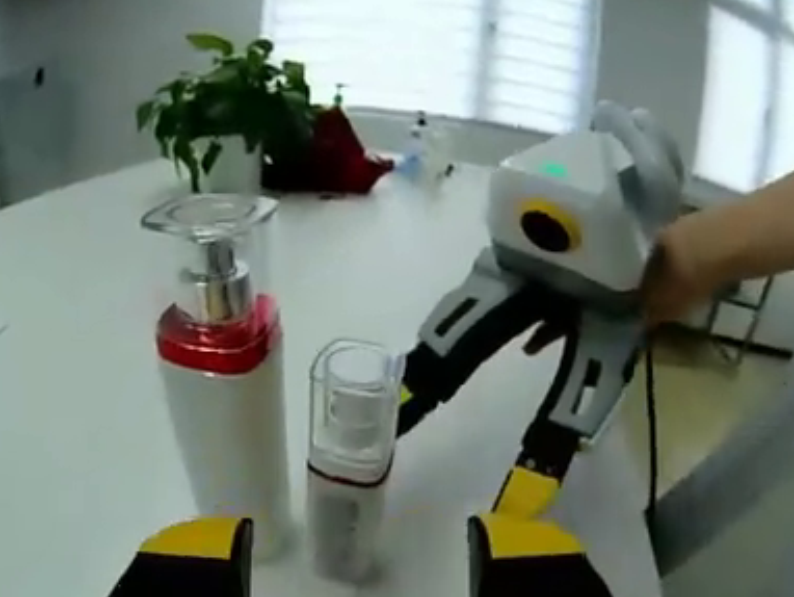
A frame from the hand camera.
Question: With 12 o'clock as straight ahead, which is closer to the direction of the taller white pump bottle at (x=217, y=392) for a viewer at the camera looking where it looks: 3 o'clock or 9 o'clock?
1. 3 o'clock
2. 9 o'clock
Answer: 2

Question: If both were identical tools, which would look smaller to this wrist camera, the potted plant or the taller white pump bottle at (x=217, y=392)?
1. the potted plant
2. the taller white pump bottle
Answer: 1

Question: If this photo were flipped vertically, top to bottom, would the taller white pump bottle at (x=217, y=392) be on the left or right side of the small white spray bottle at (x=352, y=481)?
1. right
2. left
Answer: 2

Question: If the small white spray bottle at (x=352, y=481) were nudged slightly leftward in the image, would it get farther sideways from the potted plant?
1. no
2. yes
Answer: 1

